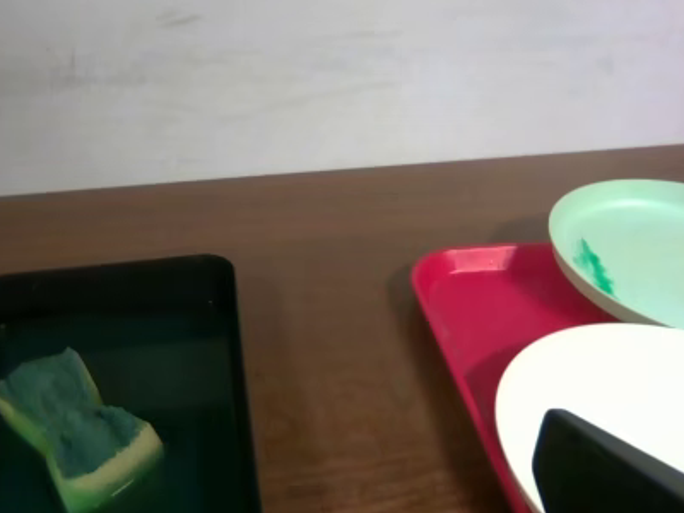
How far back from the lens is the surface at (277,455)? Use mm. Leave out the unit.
296
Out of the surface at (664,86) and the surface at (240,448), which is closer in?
surface at (240,448)
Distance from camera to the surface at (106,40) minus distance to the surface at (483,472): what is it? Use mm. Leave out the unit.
216
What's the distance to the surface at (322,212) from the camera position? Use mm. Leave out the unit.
541
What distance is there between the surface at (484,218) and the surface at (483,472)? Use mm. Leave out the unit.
290
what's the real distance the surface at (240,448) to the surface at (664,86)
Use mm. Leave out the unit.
612
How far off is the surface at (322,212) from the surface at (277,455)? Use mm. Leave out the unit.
287
